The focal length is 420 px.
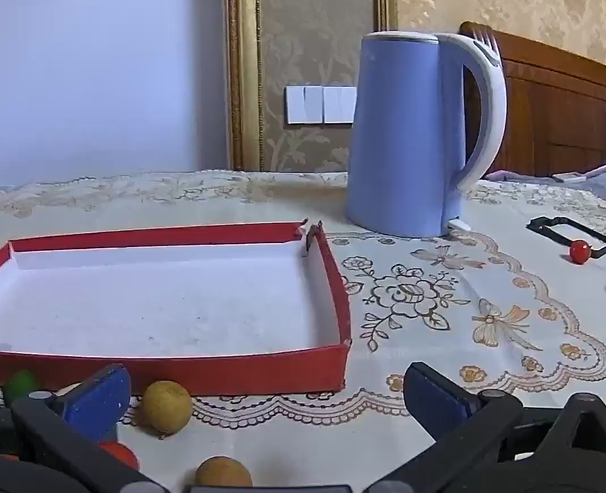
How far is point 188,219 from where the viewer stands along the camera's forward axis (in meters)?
0.508

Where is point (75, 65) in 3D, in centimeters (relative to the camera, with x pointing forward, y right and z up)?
(84.5, -53.4, 44.3)

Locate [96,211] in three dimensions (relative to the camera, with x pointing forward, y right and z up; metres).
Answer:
(0.532, -0.282, 0.051)

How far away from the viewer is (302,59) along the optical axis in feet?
2.961

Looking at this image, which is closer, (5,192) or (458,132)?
(458,132)

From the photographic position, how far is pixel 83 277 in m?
0.357

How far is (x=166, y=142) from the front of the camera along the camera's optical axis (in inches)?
38.40

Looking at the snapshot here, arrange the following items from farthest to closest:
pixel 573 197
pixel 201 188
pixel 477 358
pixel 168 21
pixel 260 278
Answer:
pixel 168 21 > pixel 573 197 > pixel 201 188 > pixel 260 278 > pixel 477 358

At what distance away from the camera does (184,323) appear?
11.97 inches

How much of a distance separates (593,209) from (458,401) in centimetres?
70.6

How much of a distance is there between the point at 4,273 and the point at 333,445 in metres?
0.349

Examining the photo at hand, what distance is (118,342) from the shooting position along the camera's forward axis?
27.6 centimetres

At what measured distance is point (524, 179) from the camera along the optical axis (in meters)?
1.004

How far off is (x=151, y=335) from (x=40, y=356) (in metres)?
0.091

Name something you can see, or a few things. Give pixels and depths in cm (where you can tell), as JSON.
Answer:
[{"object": "blue kettle", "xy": [420, 132], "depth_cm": 43.0}, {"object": "tan longan", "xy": [166, 408], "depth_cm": 20.1}, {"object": "shallow red box", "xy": [137, 365]}, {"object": "small red ball", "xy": [579, 250], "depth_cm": 41.0}]

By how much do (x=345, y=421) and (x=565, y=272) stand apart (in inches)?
12.48

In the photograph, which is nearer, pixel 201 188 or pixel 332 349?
pixel 332 349

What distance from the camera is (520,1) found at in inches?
39.89
